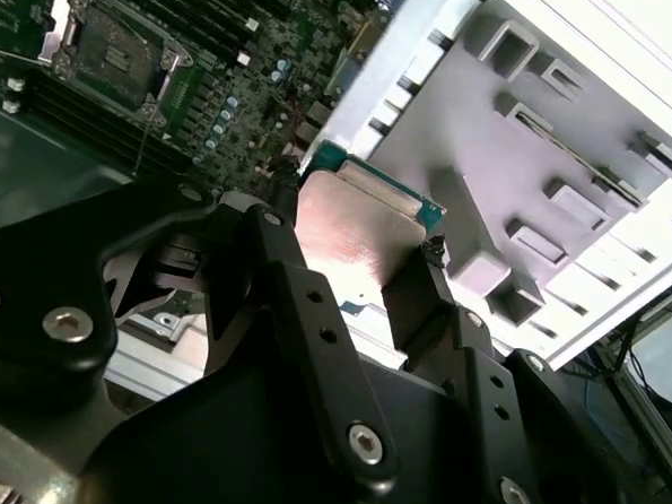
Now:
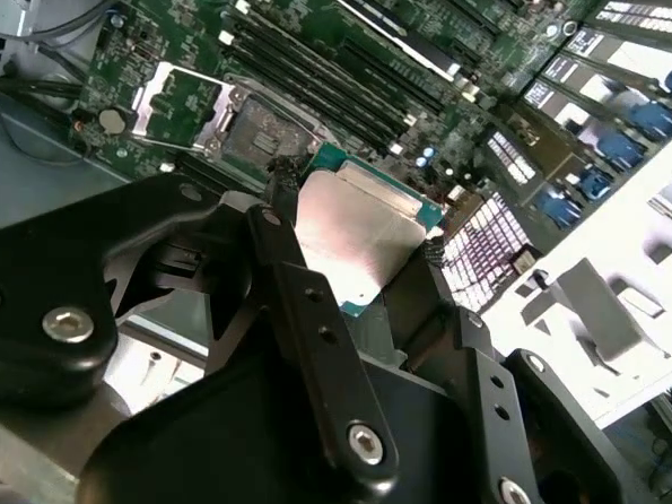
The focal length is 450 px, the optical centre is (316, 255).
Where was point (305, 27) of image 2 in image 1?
out of view
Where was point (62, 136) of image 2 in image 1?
out of view
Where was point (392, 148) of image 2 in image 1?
[239, 58]
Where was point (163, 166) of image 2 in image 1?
[10, 82]
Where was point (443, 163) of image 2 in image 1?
[303, 80]
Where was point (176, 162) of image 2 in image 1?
[29, 80]
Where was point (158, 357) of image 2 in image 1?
hidden
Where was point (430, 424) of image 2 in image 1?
on the gripper
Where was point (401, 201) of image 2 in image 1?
moved
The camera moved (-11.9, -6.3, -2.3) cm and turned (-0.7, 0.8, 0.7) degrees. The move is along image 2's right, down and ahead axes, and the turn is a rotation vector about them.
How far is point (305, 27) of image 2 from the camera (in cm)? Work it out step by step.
Match in image 1: out of view, so can't triangulate
Depth by eye ~ 31.6 cm
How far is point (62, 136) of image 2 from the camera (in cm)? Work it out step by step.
Match in image 1: out of view, so can't triangulate
Depth by eye ~ 37.4 cm
